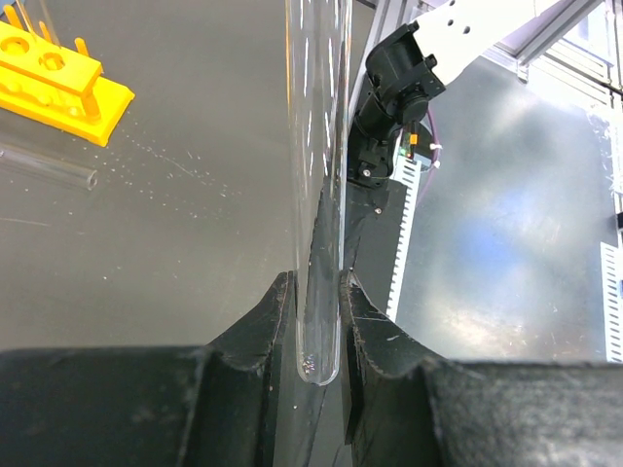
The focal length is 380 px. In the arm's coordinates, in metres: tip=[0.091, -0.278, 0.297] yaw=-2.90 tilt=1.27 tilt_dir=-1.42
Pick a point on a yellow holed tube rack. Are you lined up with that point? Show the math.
Yellow holed tube rack: pixel (53, 85)
Going straight down, the gripper lands at: (318, 282)
Error right in the picture ~ -0.199 m
Error up in the picture ~ 0.215 m
Picture right, in the arm's axes = (cos(yaw), sin(yaw)) = (cos(-2.90), sin(-2.90)) = (-0.971, -0.239)
Picture up, in the arm's axes = (-sin(yaw), cos(yaw)) = (0.239, -0.971)
Move = error right * picture right + error up * picture up = -0.199 * (-0.971, -0.239) + 0.215 * (0.239, -0.971) = (0.245, -0.161) m
New position = tip + move = (0.091, -0.278) + (0.245, -0.161) = (0.336, -0.439) m
Distance to move = sqrt(0.245**2 + (-0.161)**2) = 0.293 m
Lined up (within 0.02 m)? 0.293 >= 0.02, so no
